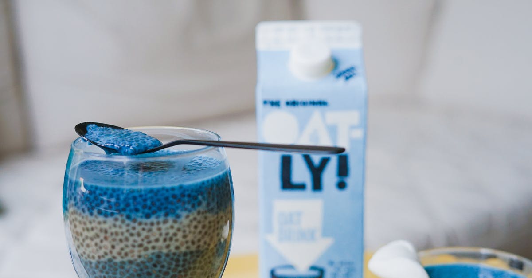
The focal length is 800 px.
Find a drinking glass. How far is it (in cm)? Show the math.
Location: (149, 209)
Edges: (64, 216), (232, 201)
Apparent size = sqrt((232 - 64)**2 + (216 - 201)**2) = 169 px
True size ~ 8.6 cm
Distance from the camera = focal length * true size / apparent size = 800 * 8.6 / 169 = 40.7 cm
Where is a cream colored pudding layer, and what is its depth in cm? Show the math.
Location: (145, 234)
Edges: (73, 237), (228, 229)
Apparent size = sqrt((228 - 73)**2 + (237 - 229)**2) = 155 px
True size ~ 7.8 cm
Distance from the camera = focal length * true size / apparent size = 800 * 7.8 / 155 = 40.3 cm
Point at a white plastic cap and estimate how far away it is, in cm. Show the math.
Location: (310, 60)
Edges: (288, 62), (332, 58)
Apparent size = sqrt((332 - 288)**2 + (62 - 58)**2) = 44 px
True size ~ 2.7 cm
Distance from the camera = focal length * true size / apparent size = 800 * 2.7 / 44 = 49.1 cm
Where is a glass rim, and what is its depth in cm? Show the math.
Location: (150, 158)
Edges: (71, 149), (220, 139)
Apparent size = sqrt((220 - 71)**2 + (149 - 139)**2) = 149 px
True size ~ 7.6 cm
Distance from the camera = focal length * true size / apparent size = 800 * 7.6 / 149 = 40.8 cm
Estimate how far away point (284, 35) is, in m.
0.53
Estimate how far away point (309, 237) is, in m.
0.52
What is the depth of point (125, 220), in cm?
40.0
